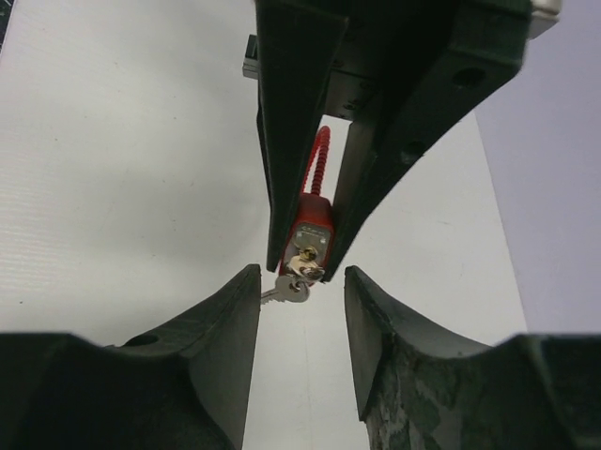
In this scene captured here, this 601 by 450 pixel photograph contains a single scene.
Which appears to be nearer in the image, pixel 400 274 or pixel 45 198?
pixel 45 198

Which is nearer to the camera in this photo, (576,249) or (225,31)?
(225,31)

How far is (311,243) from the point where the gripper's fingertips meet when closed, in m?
0.01

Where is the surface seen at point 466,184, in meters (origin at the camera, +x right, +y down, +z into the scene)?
(0.268, -0.074, 0.603)

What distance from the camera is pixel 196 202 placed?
0.958ft

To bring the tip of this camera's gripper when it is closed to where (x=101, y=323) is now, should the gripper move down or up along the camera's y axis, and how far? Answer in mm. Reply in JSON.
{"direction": "down", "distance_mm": 41}

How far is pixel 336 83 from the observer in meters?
0.14

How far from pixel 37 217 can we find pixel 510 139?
0.71 metres

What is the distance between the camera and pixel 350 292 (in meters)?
0.13

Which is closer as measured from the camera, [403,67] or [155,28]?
[403,67]

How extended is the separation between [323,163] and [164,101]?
0.17m

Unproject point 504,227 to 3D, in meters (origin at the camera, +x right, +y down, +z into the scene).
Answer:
(0.355, -0.003, 0.645)

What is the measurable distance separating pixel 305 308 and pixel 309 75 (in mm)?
253

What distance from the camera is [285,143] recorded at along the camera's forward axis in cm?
12.4

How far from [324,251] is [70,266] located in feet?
0.55

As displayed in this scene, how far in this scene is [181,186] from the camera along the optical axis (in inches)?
11.35

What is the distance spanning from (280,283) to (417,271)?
1.072 feet

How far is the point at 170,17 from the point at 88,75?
10.7cm

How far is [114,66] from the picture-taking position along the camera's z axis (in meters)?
0.28

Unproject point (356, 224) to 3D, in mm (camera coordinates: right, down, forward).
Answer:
(21, -2, 148)

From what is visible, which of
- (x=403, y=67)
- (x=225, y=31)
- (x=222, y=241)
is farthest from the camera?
(x=225, y=31)

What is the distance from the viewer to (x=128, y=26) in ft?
0.98

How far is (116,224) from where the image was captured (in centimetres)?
25.0

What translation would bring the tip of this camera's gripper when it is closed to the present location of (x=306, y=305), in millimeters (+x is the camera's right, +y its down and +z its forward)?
(3, 49, 180)

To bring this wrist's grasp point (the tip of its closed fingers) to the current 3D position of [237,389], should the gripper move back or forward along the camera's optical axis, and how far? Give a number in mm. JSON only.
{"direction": "back", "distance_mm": 54}

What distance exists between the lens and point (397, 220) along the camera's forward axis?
45.4 cm

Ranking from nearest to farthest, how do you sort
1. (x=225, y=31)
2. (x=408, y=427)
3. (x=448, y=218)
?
(x=408, y=427)
(x=225, y=31)
(x=448, y=218)
